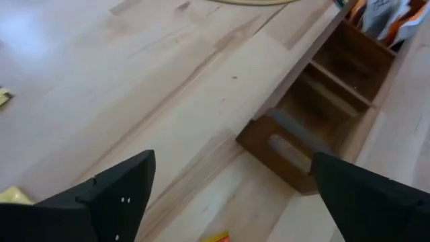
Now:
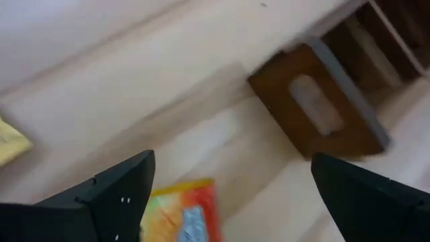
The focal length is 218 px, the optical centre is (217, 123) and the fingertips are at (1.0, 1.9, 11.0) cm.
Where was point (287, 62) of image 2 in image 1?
[260, 128]
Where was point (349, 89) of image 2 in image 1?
[309, 139]
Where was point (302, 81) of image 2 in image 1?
[275, 138]
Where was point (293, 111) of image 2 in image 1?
[278, 158]
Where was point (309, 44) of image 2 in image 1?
[268, 115]
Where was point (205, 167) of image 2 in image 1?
[219, 221]
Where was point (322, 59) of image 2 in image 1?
[283, 124]
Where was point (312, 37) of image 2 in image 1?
[269, 108]
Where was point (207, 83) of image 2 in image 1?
[206, 150]
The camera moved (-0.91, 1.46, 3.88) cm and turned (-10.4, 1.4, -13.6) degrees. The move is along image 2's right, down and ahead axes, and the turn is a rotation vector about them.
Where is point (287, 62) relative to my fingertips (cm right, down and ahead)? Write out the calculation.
Match in image 1: (260, 128)
Lens distortion: small
With the camera's turn undone = (260, 128) rotated by (10.4, -1.4, 13.6) degrees = (257, 98)
Parallax in y = 98 - 62 = 36 px
Pixels from centre = 98 - 123 = -25 px
Depth = (focal length * move down - pixels from centre * move ahead) / parallax = (218 * 1.46 - (-25) * 3.88) / 36 = (318.28 - (-97)) / 36 = 415.28 / 36 = 11.5 cm
Right of the camera = (x - centre x) * depth / focal length = (287 - 217) * 11.5 / 218 = 3.7 cm
Down from the camera = (y - centre y) * depth / focal length = (62 - 123) * 11.5 / 218 = -3.2 cm
Offset = (right, down, depth) - fingertips = (3.7, -3.2, 11.5) - (1.0, 1.9, 11.0) = (2.7, -5.1, 0.5) cm
Is that point where the fingertips would close? no
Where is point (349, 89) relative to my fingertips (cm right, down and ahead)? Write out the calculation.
Match in image 1: (309, 139)
Lens distortion: small
With the camera's turn undone = (309, 139) rotated by (10.4, -1.4, 13.6) degrees = (301, 120)
Parallax in x = 301 - 349 = -48 px
Pixels from centre = 301 - 217 = 84 px
Depth = (focal length * move right - pixels from centre * move ahead) / parallax = (218 * (-0.91) - 84 * 3.88) / (-48) = (-198.38 - 325.92) / (-48) = -524.3 / (-48) = 10.9 cm
Right of the camera = (x - centre x) * depth / focal length = (349 - 217) * 10.9 / 218 = 6.6 cm
Down from the camera = (y - centre y) * depth / focal length = (89 - 123) * 10.9 / 218 = -1.7 cm
Offset = (right, down, depth) - fingertips = (6.6, -1.7, 10.9) - (1.0, 1.9, 11.0) = (5.6, -3.6, -0.1) cm
Is that point where the fingertips would close? no
